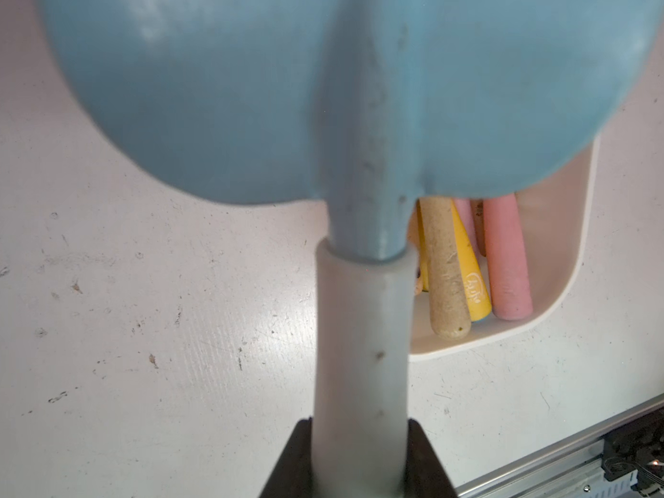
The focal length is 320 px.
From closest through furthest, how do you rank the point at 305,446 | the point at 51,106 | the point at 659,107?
the point at 305,446 → the point at 51,106 → the point at 659,107

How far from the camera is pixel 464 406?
30.4 centimetres

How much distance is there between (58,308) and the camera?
0.207m

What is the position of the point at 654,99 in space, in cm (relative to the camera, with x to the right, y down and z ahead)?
(28.1, -12.1, 26.2)

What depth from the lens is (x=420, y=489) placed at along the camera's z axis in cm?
6.5

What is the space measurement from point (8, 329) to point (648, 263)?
534 millimetres

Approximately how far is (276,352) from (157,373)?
0.081 metres

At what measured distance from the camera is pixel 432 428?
301mm

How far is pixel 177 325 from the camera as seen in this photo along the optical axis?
225mm

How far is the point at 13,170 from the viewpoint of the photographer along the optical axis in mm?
186

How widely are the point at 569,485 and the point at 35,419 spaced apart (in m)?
0.542

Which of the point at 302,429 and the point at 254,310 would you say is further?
the point at 254,310

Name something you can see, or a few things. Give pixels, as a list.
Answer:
- pale blue shovel (340, 85)

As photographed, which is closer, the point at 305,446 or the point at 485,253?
the point at 305,446

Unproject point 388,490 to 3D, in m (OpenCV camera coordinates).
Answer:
(0.013, 0.049, 0.068)

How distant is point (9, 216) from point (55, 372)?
0.308ft

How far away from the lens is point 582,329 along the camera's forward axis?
0.314m

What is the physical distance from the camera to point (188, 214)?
0.687ft
